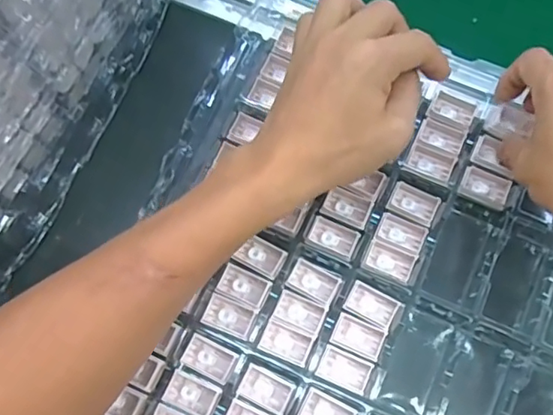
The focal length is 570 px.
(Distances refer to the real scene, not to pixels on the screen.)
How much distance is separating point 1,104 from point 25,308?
0.130 meters

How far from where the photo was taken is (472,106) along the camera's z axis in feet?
1.413

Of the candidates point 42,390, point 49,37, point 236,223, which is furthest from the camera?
point 49,37

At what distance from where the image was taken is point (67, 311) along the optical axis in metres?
0.276

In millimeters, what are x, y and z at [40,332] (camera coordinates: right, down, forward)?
(-111, 59, 268)

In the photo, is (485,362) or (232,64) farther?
(232,64)

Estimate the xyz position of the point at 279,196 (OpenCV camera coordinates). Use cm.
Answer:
(0.2, -0.6, 31.4)

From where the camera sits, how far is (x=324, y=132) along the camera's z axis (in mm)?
314

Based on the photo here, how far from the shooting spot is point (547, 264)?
1.306 feet

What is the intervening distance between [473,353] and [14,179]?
1.084ft

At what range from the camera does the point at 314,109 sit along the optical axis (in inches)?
12.46

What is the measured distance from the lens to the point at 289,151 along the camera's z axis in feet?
1.023

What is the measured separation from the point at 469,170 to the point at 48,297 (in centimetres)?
29.1

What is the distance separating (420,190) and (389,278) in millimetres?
71

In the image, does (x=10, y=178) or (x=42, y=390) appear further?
(x=10, y=178)

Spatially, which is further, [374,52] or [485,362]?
[485,362]

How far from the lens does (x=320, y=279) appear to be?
1.293 feet

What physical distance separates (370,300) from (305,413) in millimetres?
87

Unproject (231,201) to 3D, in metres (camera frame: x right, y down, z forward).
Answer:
(-0.024, -0.003, 0.306)

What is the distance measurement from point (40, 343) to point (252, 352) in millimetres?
140

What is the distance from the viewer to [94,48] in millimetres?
420

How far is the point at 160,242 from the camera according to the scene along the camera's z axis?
0.299m

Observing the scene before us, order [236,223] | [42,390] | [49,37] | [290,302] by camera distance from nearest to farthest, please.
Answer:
1. [42,390]
2. [236,223]
3. [49,37]
4. [290,302]
